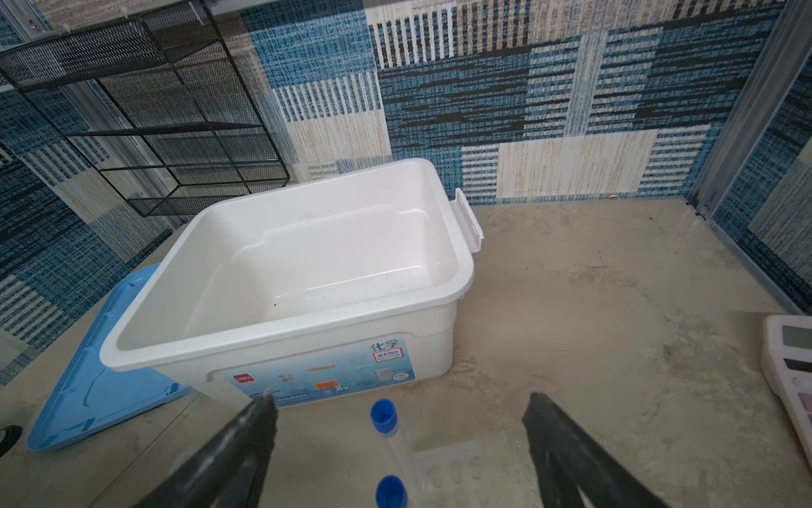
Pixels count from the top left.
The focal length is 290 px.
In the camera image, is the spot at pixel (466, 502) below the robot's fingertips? Yes.
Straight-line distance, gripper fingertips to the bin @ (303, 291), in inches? The bin is 16.8 inches away.
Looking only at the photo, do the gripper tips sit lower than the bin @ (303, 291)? Yes.
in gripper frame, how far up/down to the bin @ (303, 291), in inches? It's 7.5 inches down.
